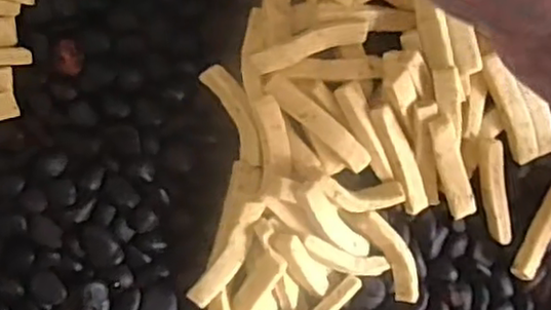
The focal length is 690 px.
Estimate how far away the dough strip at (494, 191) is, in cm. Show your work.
Edges: (488, 137), (499, 243)
Real span ≈ 6.7 cm
Span in the image = √((499 - 488)² + (243 - 137)²) = 107 px
Depth = focal length · real span / span in the image = 690 · 6.7 / 107 = 43.2 cm
